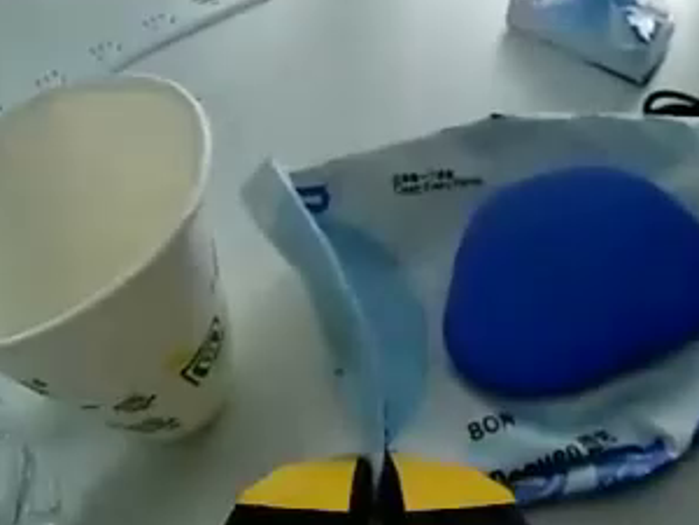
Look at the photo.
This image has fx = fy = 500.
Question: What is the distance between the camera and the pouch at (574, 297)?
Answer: roughly 0.139 metres

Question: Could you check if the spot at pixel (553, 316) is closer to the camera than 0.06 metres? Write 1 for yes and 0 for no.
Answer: 0

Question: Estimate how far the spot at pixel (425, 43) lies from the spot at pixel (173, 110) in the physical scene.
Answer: roughly 0.199 metres

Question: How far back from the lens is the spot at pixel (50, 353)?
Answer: roughly 0.073 metres

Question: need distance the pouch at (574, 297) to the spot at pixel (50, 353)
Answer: roughly 0.136 metres

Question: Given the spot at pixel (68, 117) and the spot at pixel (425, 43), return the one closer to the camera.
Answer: the spot at pixel (68, 117)

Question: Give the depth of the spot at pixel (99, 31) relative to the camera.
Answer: roughly 0.303 metres

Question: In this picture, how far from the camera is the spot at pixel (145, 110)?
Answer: roughly 0.104 metres

